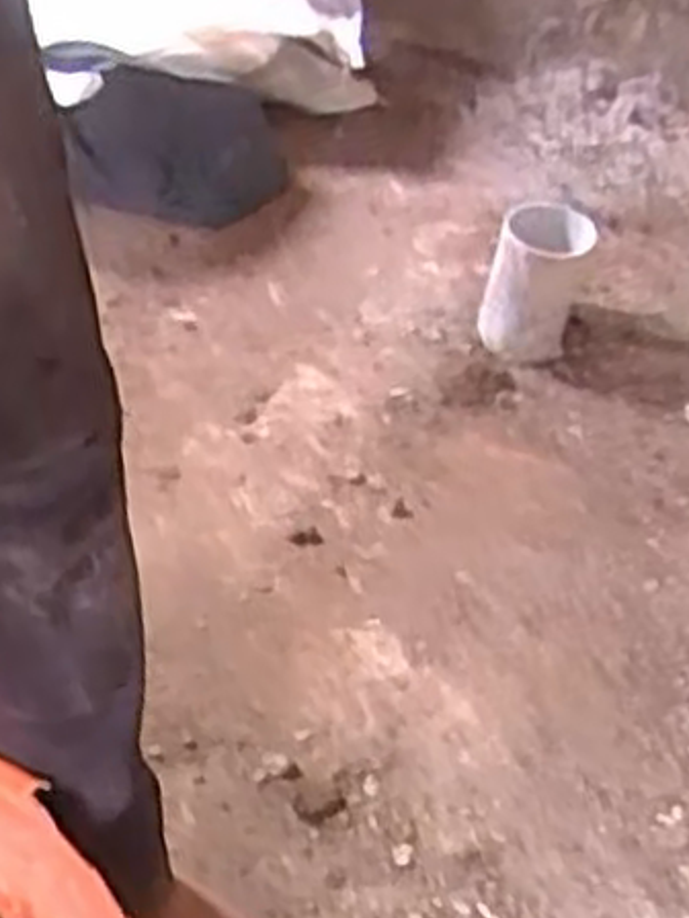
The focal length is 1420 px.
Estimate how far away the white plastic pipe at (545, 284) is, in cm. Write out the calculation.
Endpoints: (563, 203), (508, 366)
Real size ≈ 17.4 cm
Size in the image = √((563 − 508)² + (366 − 203)²) = 172 px
Depth = focal length × real size / size in the image = 1420 × 17.4 / 172 = 143.7 cm
